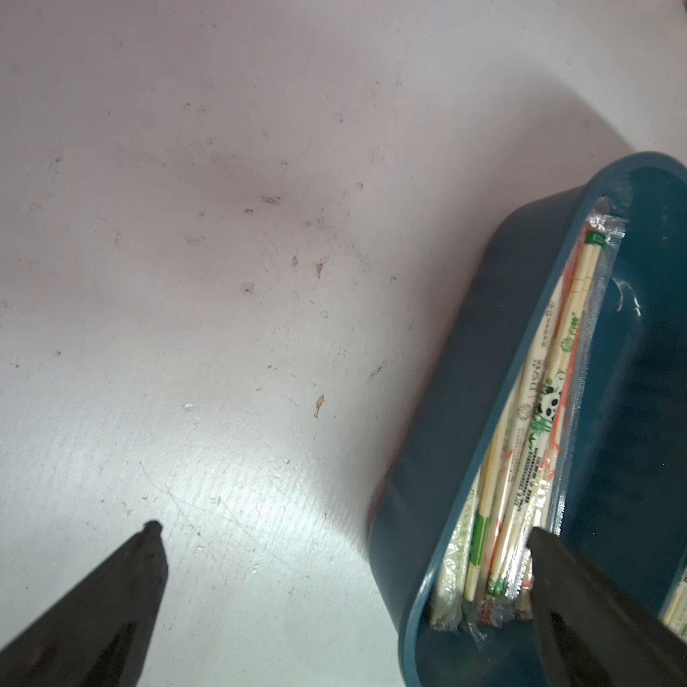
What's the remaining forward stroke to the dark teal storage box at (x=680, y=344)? Approximately 5.8 in
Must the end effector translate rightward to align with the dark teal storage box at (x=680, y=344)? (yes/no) Yes
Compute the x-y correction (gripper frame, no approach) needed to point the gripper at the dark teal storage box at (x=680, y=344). Right by 8.2 in; down by 0.8 in
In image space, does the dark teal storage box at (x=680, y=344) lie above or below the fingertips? Above
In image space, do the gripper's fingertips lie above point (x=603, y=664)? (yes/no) Yes
